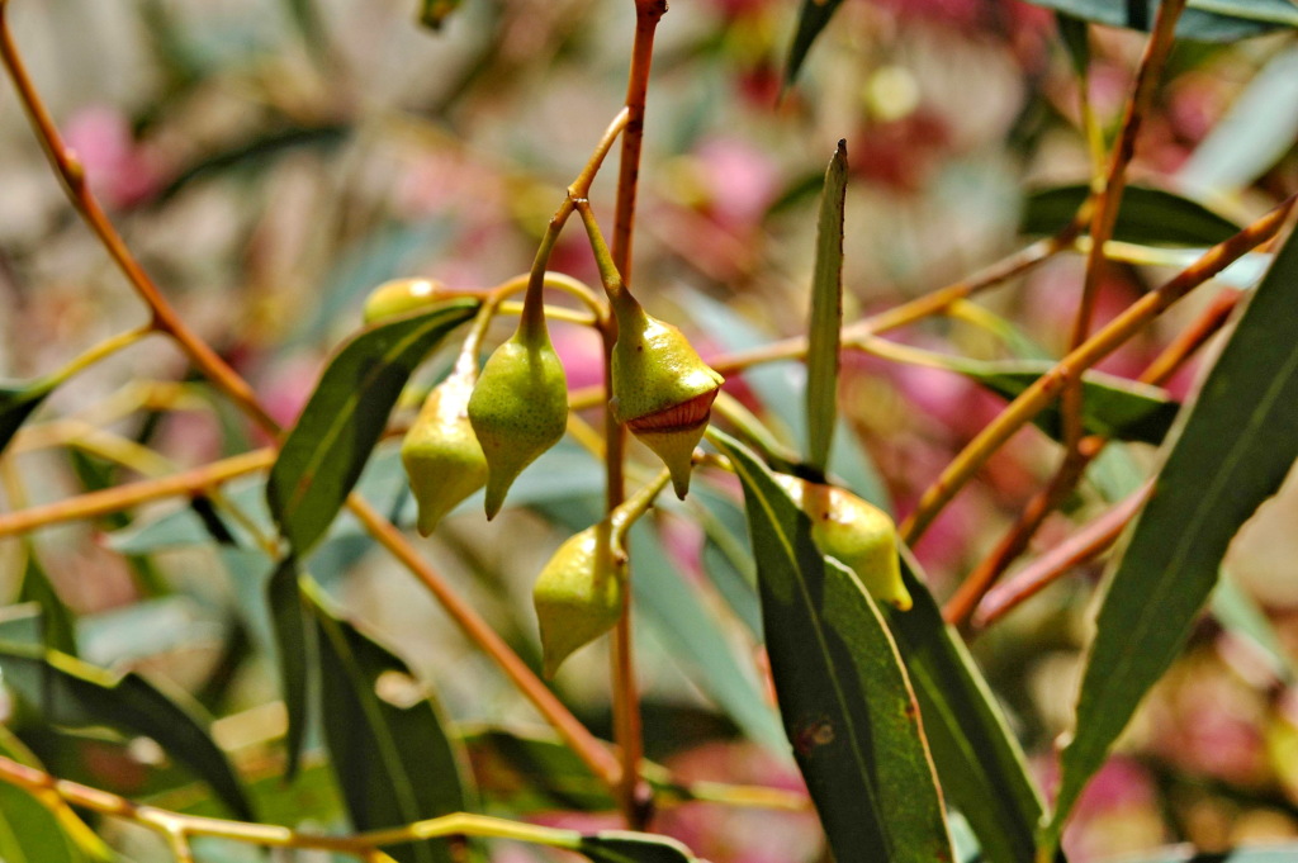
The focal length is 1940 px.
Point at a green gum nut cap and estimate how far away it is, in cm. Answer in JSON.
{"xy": [659, 388], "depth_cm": 21.1}
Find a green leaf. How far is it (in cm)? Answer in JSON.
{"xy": [827, 314], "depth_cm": 24.7}
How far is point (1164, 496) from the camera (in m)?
0.24
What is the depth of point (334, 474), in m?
0.28
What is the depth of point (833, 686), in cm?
24.0
